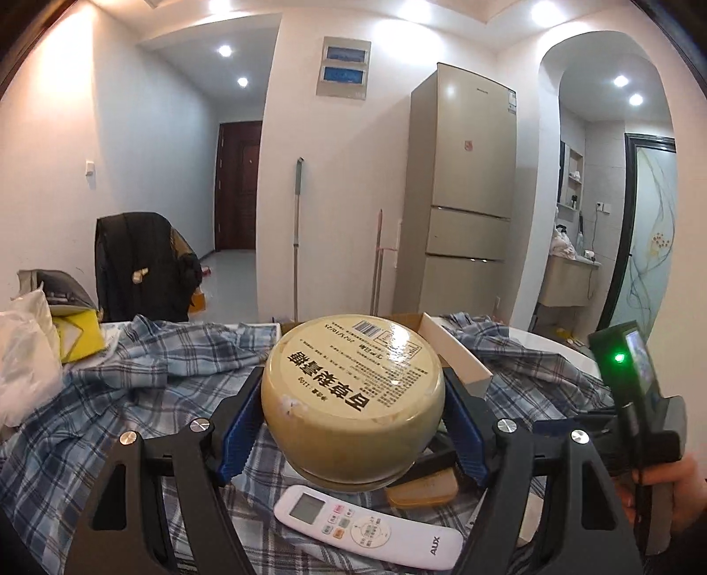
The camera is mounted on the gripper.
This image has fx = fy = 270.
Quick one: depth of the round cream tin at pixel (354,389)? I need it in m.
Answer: 0.08
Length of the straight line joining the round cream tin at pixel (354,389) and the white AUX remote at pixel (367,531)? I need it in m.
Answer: 0.15
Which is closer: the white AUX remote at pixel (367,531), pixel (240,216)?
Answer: white AUX remote at pixel (367,531)
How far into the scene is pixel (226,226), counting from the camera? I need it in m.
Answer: 3.97
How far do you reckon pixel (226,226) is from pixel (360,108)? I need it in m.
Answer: 3.29
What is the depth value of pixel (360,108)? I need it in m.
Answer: 1.44
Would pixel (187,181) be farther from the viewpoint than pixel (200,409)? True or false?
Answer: True
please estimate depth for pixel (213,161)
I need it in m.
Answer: 3.46
